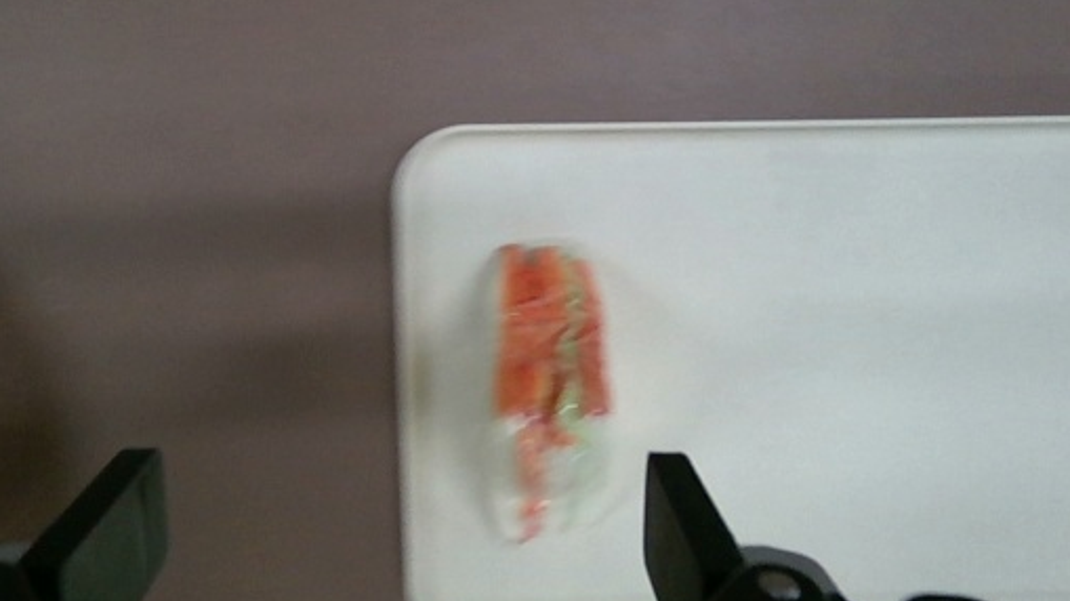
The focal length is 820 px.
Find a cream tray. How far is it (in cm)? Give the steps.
Position in the image: (888, 318)
Edge pixels: (764, 125), (771, 545)
Size in the image = √((771 - 764)² + (545 - 125)²) = 420 px
Real size ≈ 21.5 cm
Distance from the camera = focal length × real size / size in the image = 820 × 21.5 / 420 = 42.0 cm
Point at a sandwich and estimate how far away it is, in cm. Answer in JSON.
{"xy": [551, 381], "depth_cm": 36.0}
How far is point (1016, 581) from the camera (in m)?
0.417
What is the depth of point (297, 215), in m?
0.404
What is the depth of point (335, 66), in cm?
39.6
